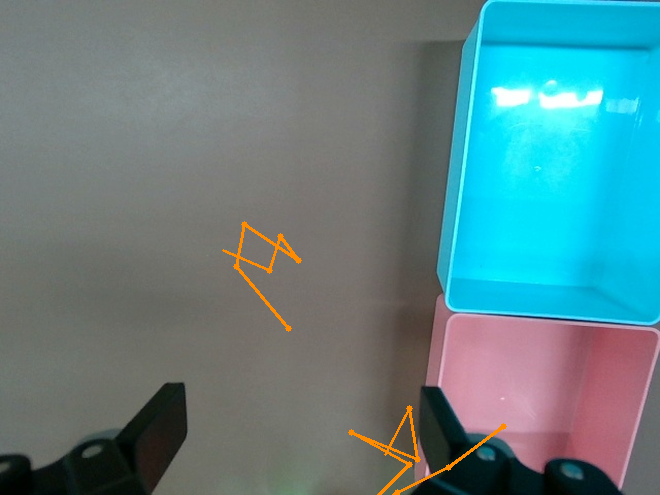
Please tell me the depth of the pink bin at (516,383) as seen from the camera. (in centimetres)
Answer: roughly 57.2 cm
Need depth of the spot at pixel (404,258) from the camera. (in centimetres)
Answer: roughly 54.0 cm
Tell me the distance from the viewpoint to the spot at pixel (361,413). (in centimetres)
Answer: roughly 59.7 cm
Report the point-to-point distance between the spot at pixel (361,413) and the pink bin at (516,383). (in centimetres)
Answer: roughly 22.9 cm
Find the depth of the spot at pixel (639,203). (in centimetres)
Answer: roughly 47.2 cm
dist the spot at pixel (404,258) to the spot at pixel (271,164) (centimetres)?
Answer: roughly 21.6 cm
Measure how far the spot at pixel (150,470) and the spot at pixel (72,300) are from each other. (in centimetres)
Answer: roughly 56.4 cm
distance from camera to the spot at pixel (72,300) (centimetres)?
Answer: roughly 58.0 cm
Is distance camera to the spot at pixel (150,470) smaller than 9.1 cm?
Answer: nope
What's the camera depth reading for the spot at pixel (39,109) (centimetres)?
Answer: roughly 52.1 cm
